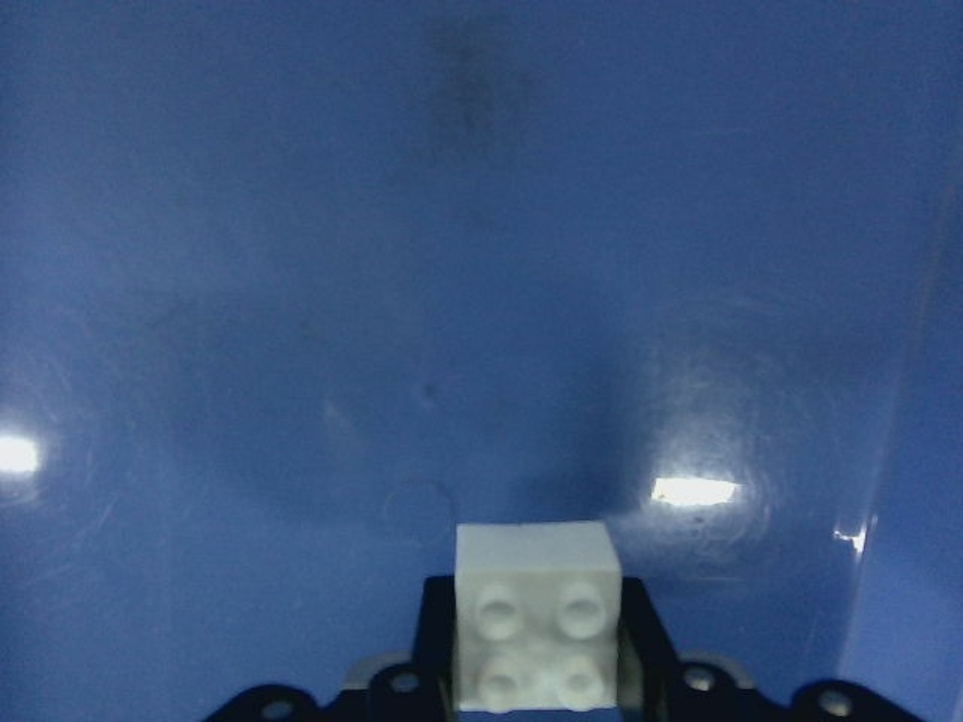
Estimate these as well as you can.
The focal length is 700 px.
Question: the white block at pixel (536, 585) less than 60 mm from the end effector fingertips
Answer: yes

